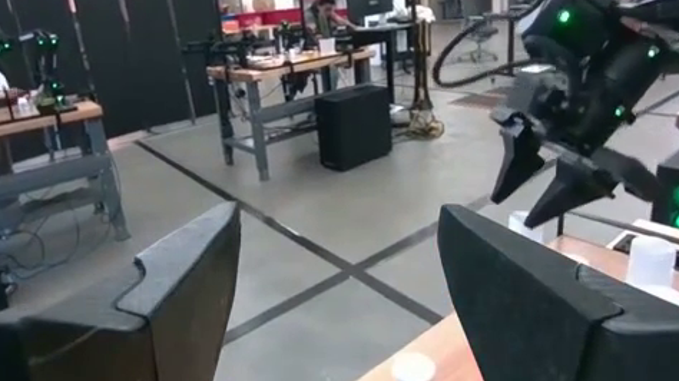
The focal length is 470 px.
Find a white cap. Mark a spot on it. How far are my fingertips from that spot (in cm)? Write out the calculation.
Where the fingertips would meet: pixel (349, 226), depth ≈ 11.0 cm
White cap: pixel (413, 365), depth ≈ 29.9 cm
Ahead = object depth − fingertip depth = 29.9 − 11.0 = 18.9 cm
Right of the fingertips ≈ 5.9 cm
Down from the fingertips ≈ 12.4 cm
Distance = √(ahead² + right² + down²) = √(18.9² + 5.9² + 12.4²) = 23.4 cm
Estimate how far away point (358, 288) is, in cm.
220.6
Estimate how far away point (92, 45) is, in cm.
458.1
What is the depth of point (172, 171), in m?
4.003
